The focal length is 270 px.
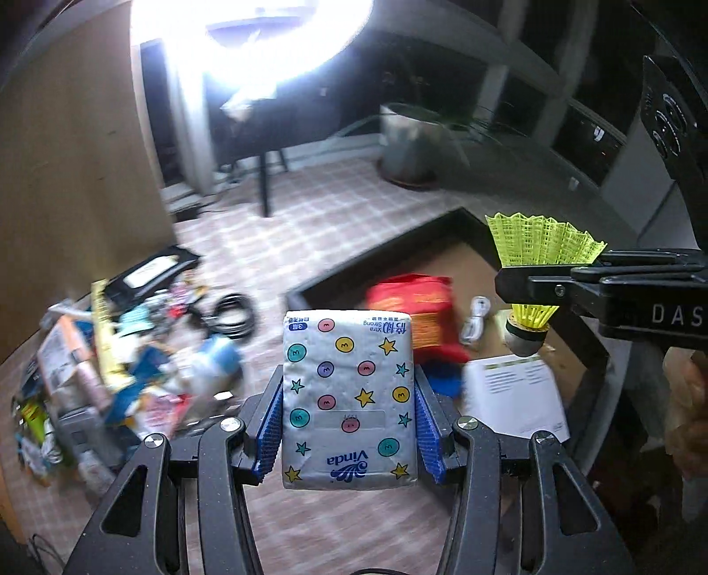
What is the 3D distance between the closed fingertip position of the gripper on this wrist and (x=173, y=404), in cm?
17.7

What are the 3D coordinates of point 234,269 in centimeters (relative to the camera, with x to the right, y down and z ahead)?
(-15.4, -3.8, 34.2)

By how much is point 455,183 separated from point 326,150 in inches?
11.67

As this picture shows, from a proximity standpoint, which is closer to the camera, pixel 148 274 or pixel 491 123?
pixel 148 274

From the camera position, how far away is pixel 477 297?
0.355m

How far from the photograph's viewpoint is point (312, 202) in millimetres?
440

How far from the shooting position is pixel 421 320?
0.887 ft

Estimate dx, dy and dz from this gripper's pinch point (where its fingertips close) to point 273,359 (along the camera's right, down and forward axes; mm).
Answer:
(-81, 32, 150)

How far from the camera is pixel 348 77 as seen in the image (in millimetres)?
401

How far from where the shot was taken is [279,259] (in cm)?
36.1

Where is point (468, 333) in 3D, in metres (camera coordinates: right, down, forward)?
(0.146, 0.045, 0.312)

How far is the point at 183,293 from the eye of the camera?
300 millimetres

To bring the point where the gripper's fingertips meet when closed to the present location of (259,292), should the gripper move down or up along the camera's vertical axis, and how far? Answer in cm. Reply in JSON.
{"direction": "up", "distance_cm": 4.1}

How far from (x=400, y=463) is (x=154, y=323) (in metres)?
0.281

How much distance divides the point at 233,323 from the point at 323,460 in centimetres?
24.5

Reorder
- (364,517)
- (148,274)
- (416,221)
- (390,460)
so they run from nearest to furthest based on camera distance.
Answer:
(390,460)
(364,517)
(148,274)
(416,221)

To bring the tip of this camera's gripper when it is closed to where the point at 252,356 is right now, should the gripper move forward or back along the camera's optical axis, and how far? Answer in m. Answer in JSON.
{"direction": "forward", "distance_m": 0.148}

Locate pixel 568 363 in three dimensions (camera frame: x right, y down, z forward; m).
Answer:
(0.335, 0.101, 0.308)

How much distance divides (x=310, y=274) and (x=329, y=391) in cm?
26.7

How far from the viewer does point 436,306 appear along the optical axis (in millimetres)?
278

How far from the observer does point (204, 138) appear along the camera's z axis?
36.0 cm

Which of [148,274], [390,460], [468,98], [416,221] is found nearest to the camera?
[390,460]

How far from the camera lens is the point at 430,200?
0.488m

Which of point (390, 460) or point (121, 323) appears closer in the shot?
point (390, 460)

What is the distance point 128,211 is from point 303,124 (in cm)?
36.5

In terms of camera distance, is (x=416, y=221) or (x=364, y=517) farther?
(x=416, y=221)

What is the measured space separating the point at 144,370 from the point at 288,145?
0.493 meters
